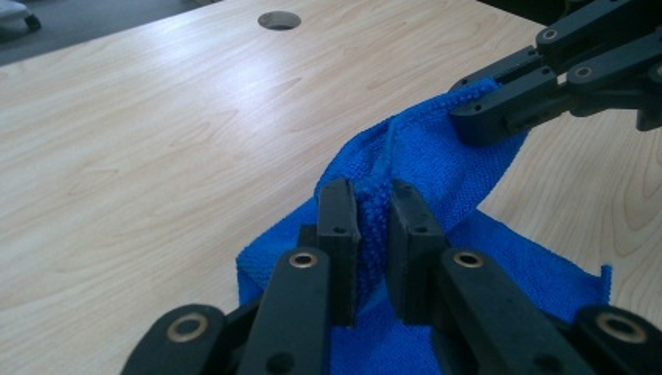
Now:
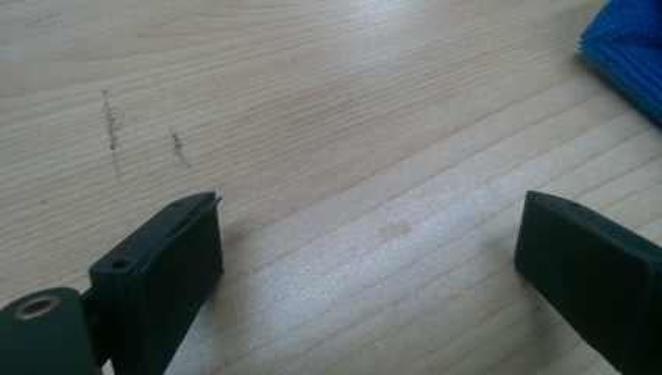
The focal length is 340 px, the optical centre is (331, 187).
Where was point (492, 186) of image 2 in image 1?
out of view
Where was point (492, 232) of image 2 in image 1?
out of view
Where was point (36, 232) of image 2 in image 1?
out of view
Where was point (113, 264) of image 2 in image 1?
on the gripper
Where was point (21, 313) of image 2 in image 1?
on the gripper
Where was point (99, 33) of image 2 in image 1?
out of view
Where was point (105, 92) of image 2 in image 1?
out of view
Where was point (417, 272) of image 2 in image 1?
out of view
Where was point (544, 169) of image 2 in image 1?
out of view
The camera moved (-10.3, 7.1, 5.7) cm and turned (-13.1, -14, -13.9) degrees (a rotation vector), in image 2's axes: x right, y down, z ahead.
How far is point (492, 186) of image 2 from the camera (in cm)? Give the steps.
Same point in image 1: out of view, so can't triangulate
Depth: about 11.0 cm
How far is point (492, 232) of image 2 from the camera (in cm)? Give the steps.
Same point in image 1: out of view, so can't triangulate
Depth: about 10.3 cm
